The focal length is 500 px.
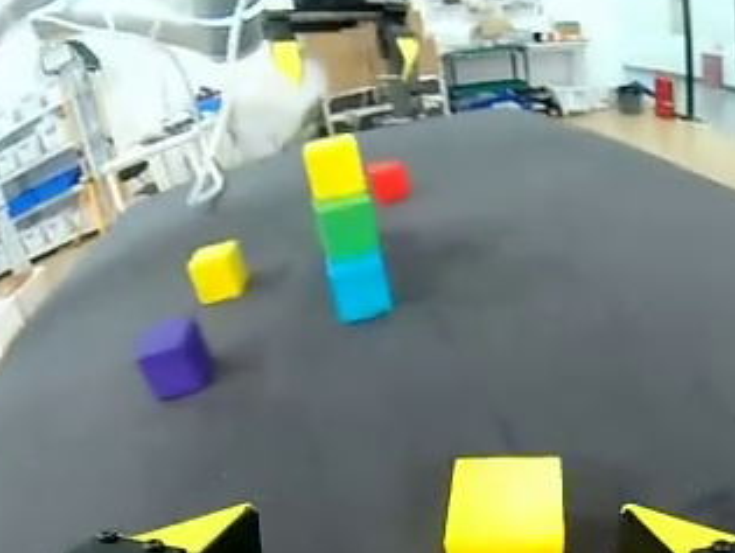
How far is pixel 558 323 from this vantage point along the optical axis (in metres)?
0.227

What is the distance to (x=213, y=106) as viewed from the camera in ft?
10.609

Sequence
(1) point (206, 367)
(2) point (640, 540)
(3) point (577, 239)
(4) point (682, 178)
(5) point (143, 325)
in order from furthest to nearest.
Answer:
(4) point (682, 178), (5) point (143, 325), (3) point (577, 239), (1) point (206, 367), (2) point (640, 540)

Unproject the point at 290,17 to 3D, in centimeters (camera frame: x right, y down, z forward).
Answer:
(-7.8, -23.7, 40.5)

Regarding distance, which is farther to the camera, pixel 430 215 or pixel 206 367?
pixel 430 215

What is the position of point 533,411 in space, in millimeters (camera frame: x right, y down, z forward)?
(64, 52, 179)

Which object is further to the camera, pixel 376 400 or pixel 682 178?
pixel 682 178

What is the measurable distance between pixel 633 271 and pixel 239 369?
0.742 feet

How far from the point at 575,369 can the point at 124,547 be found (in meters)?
0.182

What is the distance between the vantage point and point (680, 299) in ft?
0.720

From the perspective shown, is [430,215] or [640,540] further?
[430,215]

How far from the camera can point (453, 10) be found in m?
4.119

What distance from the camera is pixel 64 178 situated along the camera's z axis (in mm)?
3918

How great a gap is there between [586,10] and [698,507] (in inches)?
208.35

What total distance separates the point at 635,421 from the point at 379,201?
1.059 feet

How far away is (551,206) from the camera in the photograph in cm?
36.3

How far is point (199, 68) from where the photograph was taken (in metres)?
3.843

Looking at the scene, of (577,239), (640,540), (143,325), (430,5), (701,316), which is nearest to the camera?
(640,540)

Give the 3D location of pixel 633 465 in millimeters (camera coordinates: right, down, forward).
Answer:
(90, 64, 142)

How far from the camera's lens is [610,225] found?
1.027ft

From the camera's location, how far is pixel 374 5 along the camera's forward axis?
42.1 cm

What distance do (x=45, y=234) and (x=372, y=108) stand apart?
10.822 feet

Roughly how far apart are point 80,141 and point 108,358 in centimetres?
447.0
